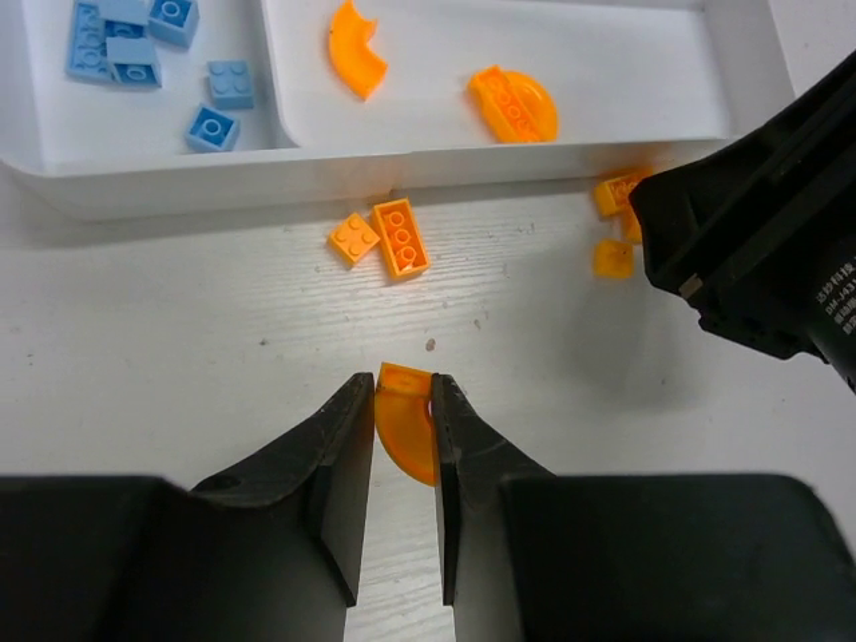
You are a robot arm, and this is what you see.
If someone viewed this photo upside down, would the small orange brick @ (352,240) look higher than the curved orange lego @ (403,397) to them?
no

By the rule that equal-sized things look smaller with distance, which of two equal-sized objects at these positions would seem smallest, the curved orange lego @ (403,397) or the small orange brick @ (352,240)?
the small orange brick

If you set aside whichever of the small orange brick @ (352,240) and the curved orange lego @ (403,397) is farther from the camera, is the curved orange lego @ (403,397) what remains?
yes

